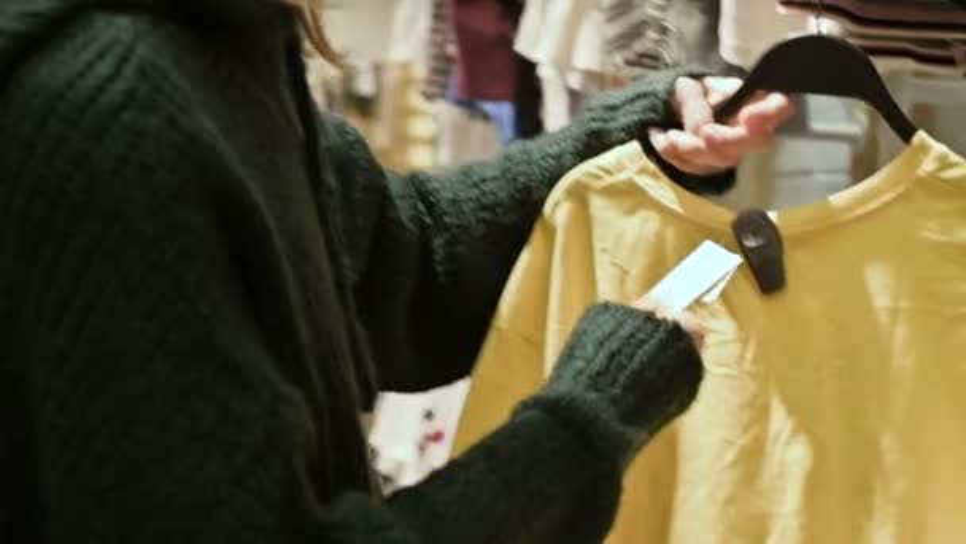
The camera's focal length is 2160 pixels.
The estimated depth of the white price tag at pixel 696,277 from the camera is 1.59 m.
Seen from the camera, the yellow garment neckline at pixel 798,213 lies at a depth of 1.66 m.
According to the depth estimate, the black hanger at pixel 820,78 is 1.65 m from the camera.
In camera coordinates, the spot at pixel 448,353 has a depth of 1.79 m.
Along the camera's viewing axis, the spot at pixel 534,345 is 1.74 m out.
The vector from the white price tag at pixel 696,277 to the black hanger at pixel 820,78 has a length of 0.19 m.
